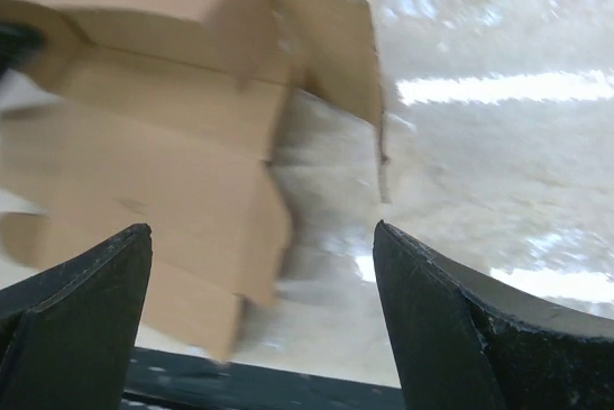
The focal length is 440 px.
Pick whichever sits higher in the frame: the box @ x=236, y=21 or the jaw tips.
The box @ x=236, y=21.

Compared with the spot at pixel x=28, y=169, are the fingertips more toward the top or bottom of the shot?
Bottom.

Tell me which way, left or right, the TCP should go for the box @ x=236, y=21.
Left.

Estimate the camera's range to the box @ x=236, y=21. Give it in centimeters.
Around 19.8 centimetres.

